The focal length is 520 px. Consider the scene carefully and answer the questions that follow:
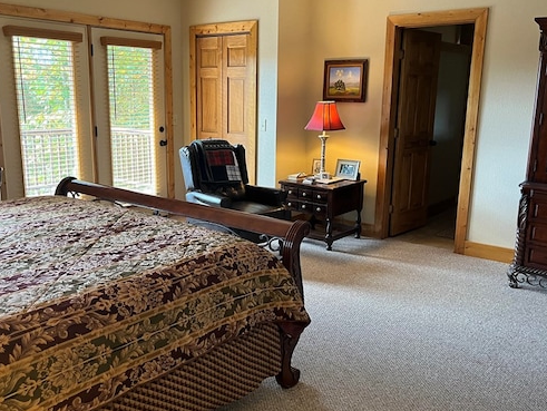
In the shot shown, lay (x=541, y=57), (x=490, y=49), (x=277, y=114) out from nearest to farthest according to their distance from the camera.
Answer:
(x=541, y=57) → (x=490, y=49) → (x=277, y=114)

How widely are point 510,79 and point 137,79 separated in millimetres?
3672

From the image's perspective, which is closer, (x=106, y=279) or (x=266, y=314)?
(x=106, y=279)

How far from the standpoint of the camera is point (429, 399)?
2.59m

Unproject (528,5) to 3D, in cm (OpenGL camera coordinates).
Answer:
(207, 163, -430)

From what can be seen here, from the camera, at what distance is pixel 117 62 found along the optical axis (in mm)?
5357

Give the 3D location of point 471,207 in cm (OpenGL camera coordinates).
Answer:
(180, -2, -480)

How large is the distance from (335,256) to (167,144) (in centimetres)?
247

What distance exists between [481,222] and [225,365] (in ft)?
10.9

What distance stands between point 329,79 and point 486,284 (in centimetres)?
260

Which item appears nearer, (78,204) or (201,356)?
(201,356)

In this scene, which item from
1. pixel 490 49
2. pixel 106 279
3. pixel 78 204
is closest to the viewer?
pixel 106 279

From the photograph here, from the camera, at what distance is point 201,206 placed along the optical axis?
111 inches

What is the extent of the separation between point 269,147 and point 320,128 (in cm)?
68

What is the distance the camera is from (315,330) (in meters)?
3.30

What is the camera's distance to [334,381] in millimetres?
2724

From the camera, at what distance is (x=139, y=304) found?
1.81 meters

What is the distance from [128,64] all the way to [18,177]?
1.69 meters

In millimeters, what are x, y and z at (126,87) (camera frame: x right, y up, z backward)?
(-1573, 1262, -5482)

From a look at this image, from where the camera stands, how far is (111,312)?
1722mm

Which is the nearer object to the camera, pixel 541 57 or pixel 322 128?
pixel 541 57

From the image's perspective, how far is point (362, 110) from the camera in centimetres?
536

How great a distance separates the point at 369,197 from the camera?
17.9 feet
